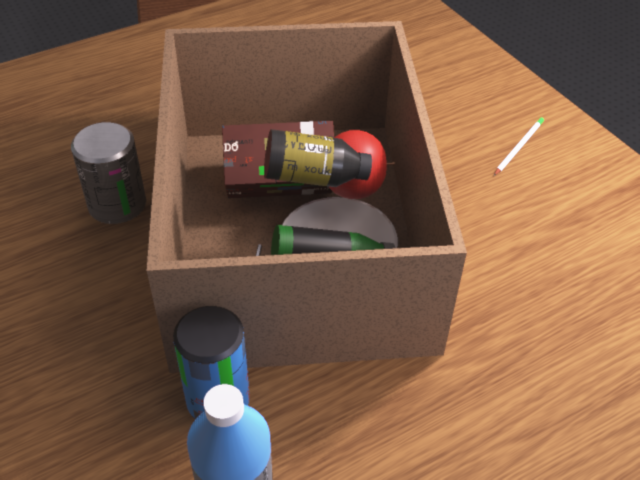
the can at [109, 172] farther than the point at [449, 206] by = 14.3 cm
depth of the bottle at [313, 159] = 84.8 cm
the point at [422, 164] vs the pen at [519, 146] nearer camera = the point at [422, 164]
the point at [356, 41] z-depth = 103.1 cm
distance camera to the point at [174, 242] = 88.5 cm
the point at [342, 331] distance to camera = 83.2 cm
